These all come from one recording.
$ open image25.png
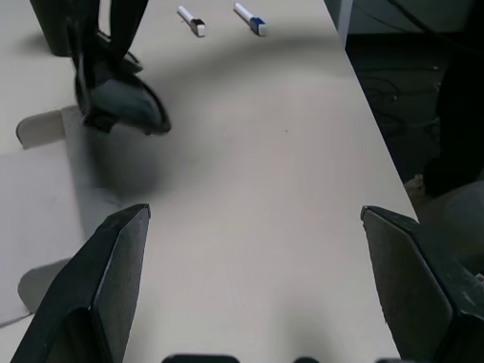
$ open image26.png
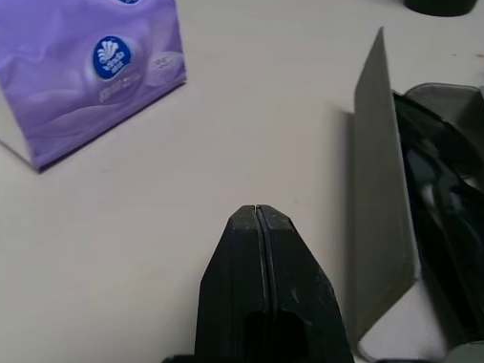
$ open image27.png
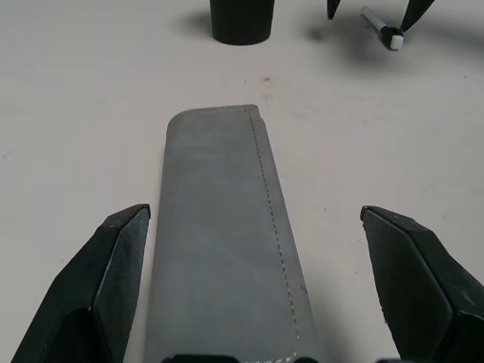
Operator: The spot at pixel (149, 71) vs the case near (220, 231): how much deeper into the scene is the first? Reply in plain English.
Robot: It's 6.7 inches farther away.
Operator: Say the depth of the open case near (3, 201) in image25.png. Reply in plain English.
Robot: Looks like 9.3 inches.
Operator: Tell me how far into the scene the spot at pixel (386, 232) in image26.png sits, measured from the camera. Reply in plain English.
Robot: The depth is 4.3 inches.
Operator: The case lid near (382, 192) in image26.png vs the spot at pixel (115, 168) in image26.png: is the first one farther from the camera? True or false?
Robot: false
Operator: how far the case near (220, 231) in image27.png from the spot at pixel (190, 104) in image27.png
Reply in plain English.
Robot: Somewhere around 6.1 inches.
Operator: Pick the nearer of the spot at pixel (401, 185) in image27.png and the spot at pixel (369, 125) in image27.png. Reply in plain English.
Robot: The spot at pixel (401, 185) in image27.png is nearer.
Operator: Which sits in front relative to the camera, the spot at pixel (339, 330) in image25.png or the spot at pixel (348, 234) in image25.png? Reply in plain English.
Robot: Going with the spot at pixel (339, 330) in image25.png.
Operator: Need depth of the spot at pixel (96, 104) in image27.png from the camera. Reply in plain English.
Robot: 10.9 inches from the camera.
